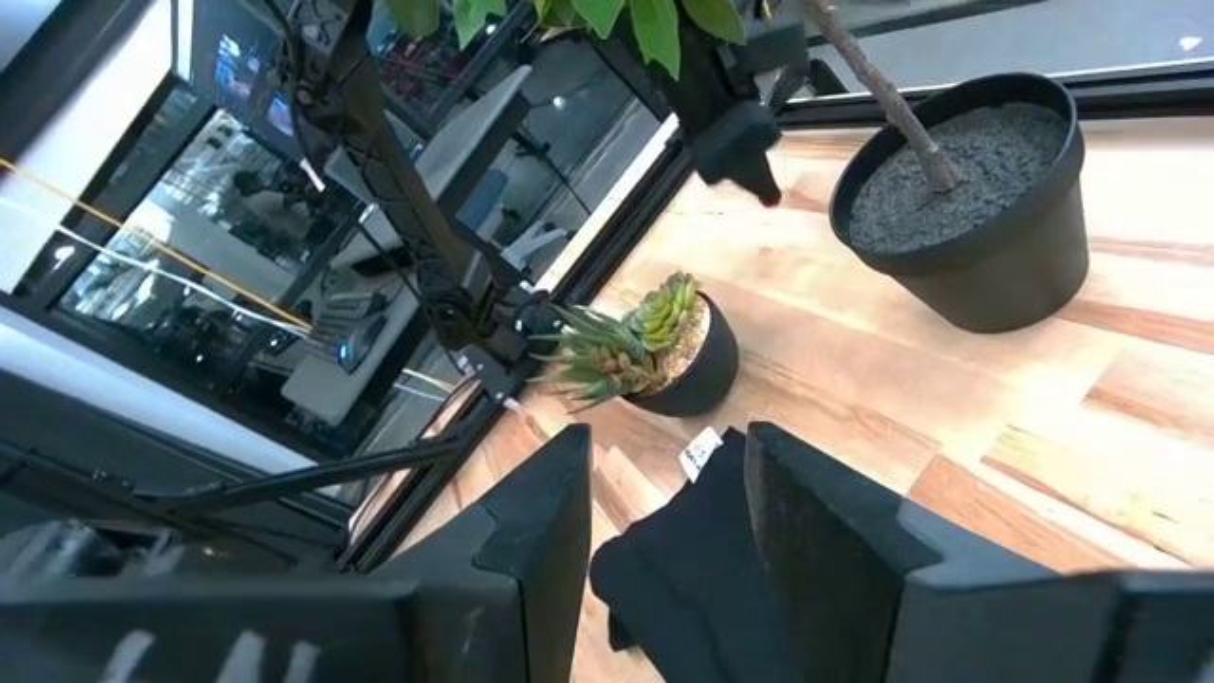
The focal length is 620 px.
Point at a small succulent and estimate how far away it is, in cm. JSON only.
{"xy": [659, 315], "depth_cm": 46.8}
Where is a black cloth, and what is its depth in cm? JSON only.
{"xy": [680, 585], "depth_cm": 38.1}
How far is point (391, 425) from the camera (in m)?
3.044
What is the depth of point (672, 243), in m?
0.680
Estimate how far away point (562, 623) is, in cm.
7.9
